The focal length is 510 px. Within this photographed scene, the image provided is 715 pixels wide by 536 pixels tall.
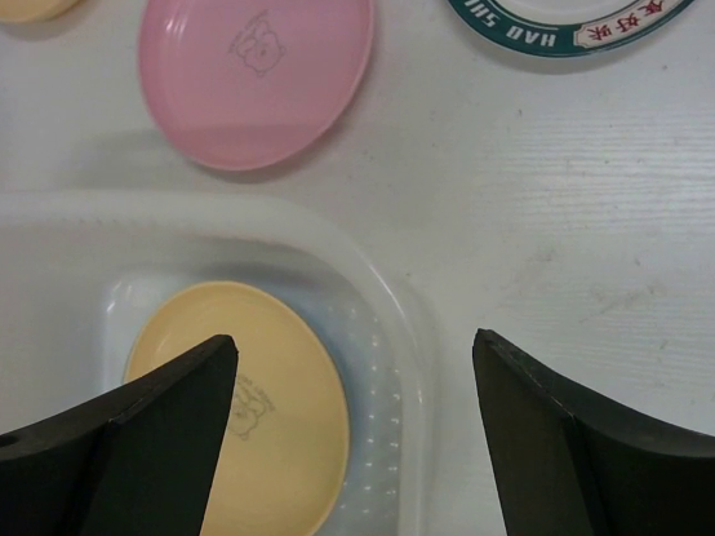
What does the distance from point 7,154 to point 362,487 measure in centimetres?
45.0

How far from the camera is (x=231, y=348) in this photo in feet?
0.479

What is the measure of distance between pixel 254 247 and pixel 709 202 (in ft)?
1.000

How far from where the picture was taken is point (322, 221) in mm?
223

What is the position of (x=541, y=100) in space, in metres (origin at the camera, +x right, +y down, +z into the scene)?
(0.119, -0.109, 0.328)

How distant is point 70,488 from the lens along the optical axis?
2.70 inches

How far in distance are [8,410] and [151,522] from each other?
0.367 m

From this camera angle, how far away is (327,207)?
1.242 ft

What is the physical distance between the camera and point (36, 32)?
0.482 m

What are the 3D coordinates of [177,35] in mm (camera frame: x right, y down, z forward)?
(-146, -188, 417)

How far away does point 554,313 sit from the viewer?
0.323 m

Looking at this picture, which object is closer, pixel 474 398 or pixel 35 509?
pixel 35 509

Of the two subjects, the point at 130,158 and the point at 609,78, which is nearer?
the point at 609,78

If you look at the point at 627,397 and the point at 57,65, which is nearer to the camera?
the point at 627,397

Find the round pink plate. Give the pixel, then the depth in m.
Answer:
(256, 61), 0.397 m

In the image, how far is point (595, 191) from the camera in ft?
1.037

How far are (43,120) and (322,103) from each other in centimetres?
28.4

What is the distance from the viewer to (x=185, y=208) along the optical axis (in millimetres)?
243
